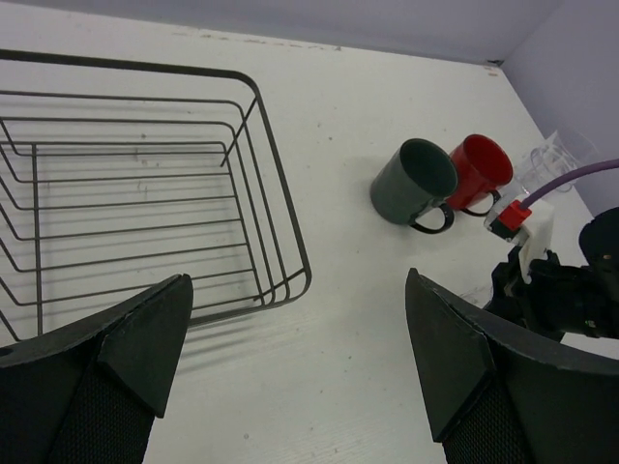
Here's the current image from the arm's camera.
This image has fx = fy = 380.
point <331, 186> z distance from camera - 0.517m.
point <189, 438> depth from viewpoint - 0.328m.
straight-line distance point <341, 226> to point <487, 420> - 0.418m.
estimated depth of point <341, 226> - 0.494m.
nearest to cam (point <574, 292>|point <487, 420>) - Point <487, 420>.
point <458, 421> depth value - 0.094m.
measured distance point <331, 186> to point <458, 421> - 0.439m.
